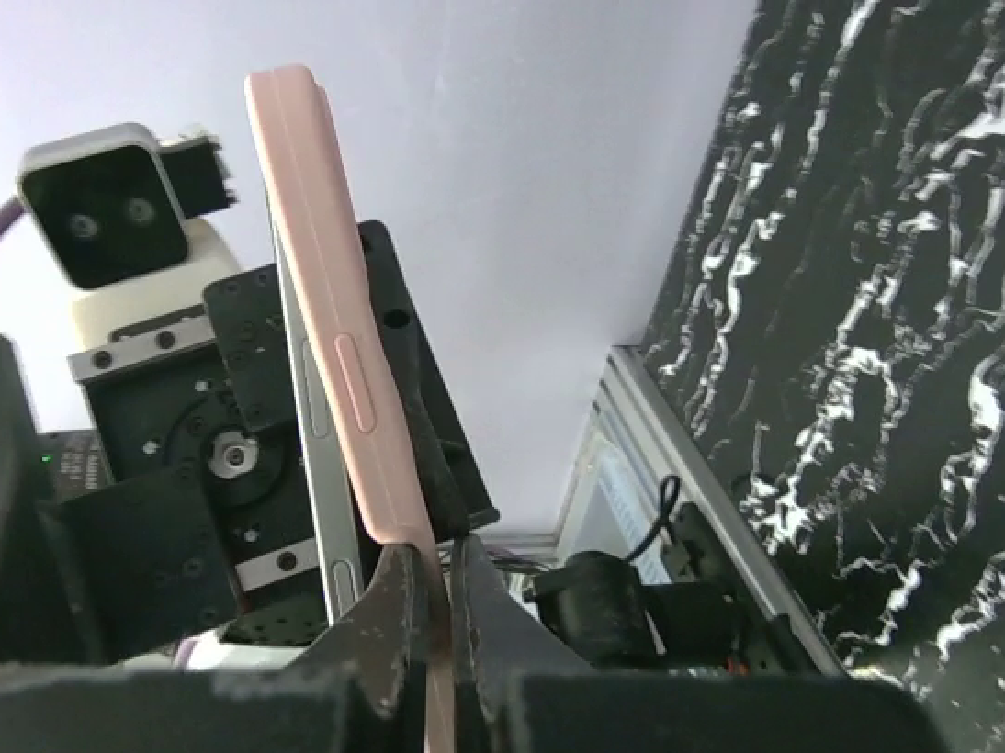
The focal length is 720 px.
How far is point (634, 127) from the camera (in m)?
0.590
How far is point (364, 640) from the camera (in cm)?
8.7
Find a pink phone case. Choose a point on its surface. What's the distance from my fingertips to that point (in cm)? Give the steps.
Where the fingertips would meet: at (441, 542), depth: about 14.9 cm
Pink phone case: at (293, 129), depth: about 11.6 cm
Ahead = object depth - fingertip depth = 11.6 - 14.9 = -3.3 cm
Right of the fingertips: about -2.4 cm
Down from the fingertips: about -7.1 cm
Total distance = sqrt(ahead^2 + right^2 + down^2) = sqrt((-3.3)^2 + (-2.4)^2 + (-7.1)^2) = 8.2 cm
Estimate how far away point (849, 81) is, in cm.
41.7
